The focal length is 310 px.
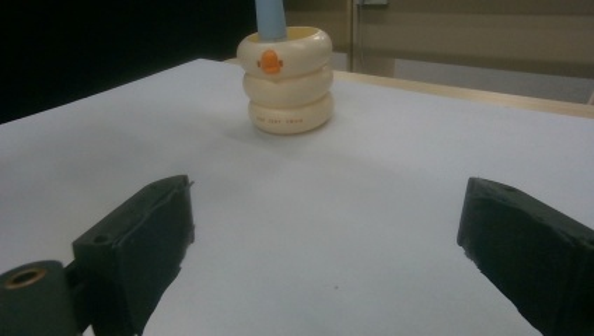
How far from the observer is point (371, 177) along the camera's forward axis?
10.52 inches

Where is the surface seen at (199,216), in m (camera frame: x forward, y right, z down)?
(0.247, -0.079, 0.040)

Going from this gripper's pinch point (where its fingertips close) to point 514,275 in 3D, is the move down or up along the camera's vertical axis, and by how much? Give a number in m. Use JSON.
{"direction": "down", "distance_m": 0.019}

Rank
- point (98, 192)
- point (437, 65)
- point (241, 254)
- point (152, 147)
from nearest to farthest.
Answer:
point (241, 254) → point (98, 192) → point (152, 147) → point (437, 65)

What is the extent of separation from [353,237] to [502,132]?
21.2 cm

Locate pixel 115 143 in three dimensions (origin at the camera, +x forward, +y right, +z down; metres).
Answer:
(0.368, -0.220, -0.029)

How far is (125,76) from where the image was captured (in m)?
0.64

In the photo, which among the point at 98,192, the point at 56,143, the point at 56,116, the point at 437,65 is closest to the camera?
the point at 98,192

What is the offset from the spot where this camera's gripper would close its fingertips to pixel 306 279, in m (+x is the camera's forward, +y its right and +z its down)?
(0.077, -0.003, 0.063)

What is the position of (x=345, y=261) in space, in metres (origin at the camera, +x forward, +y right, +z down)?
(0.197, 0.032, 0.061)

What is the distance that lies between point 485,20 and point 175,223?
1700mm

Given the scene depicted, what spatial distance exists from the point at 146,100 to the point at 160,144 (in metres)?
0.17

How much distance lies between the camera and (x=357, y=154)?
0.979 ft

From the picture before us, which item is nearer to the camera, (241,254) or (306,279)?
(306,279)

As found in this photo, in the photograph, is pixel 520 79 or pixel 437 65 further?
pixel 437 65

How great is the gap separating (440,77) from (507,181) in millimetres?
1576

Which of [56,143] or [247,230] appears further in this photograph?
[56,143]

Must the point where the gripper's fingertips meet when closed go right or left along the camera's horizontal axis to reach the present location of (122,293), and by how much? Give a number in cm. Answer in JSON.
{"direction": "left", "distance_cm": 4.2}

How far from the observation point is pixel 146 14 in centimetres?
63.8

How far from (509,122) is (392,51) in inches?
59.27

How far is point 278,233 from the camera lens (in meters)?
0.22

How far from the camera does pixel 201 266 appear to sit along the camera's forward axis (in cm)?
20.5

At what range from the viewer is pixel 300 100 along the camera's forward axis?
1.042 feet

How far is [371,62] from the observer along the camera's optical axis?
5.848 feet

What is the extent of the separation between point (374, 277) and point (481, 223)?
0.12 m

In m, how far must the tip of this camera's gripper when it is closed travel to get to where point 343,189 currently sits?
0.15

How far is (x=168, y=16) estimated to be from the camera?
2.213ft
